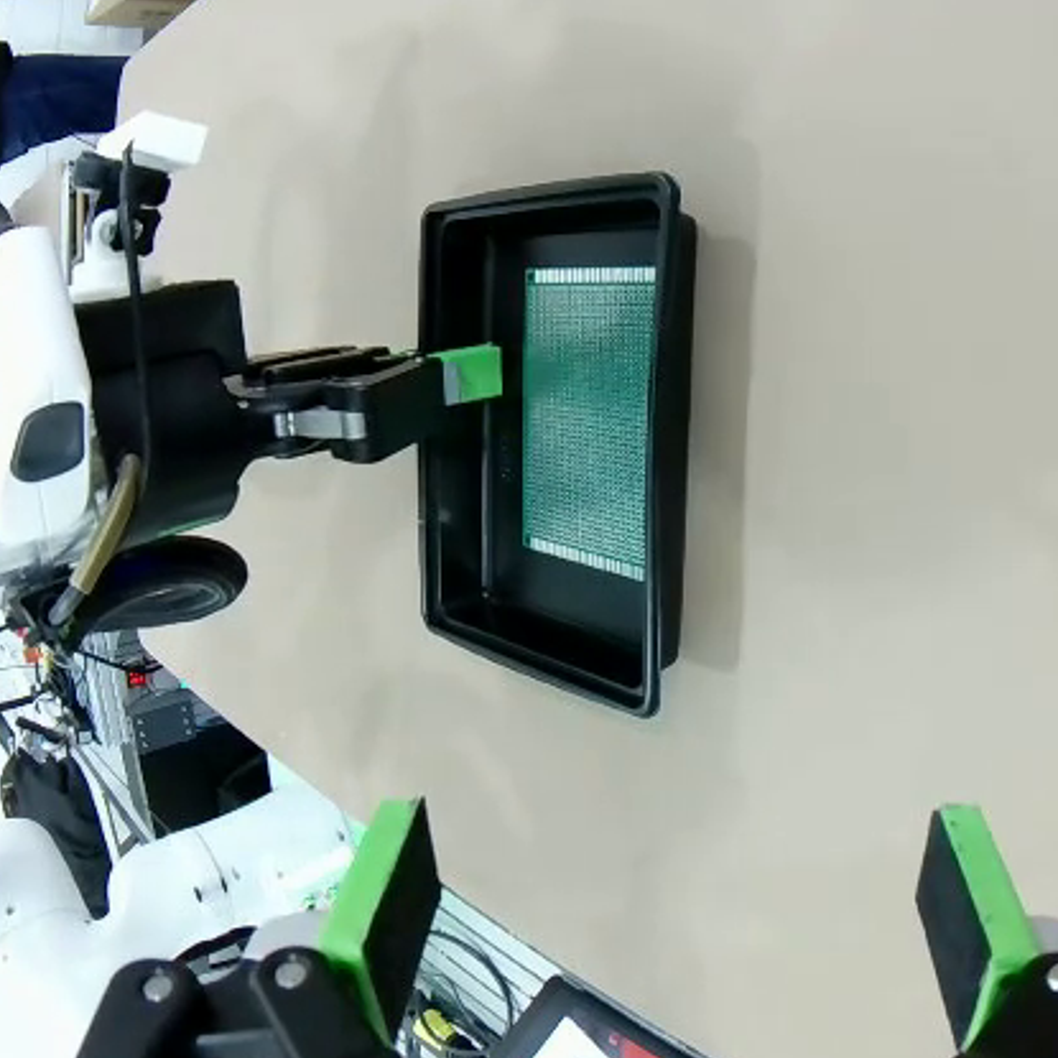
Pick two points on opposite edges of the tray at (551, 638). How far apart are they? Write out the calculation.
Physical size ≈ 18.9 cm
Opposite edges: (541, 673), (561, 184)
Size in the image = √((561 - 541)² + (673 - 184)²) = 489 px
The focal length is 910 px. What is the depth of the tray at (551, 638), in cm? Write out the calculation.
Distance = focal length · physical size / size in the image = 910 · 18.9 / 489 = 35.2 cm
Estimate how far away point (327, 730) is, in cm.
57.2
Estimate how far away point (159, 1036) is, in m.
0.079
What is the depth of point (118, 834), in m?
1.864
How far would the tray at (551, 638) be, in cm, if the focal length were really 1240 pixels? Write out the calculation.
Distance = focal length · physical size / size in the image = 1240 · 18.9 / 489 = 47.9 cm
